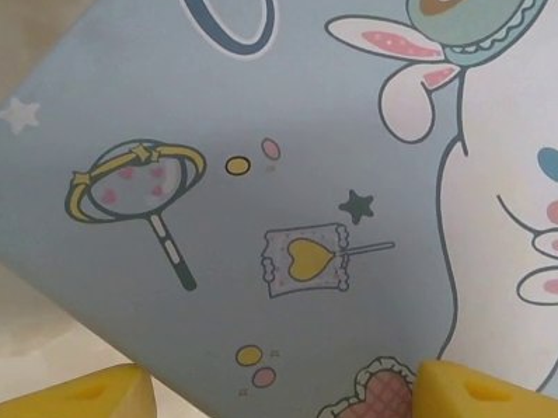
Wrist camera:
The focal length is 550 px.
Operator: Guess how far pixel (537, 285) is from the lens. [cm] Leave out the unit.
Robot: 10
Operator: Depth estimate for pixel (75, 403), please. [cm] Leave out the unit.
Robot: 8
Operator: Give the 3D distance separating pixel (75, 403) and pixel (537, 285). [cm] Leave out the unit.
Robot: 8
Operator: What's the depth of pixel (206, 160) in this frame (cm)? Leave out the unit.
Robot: 9
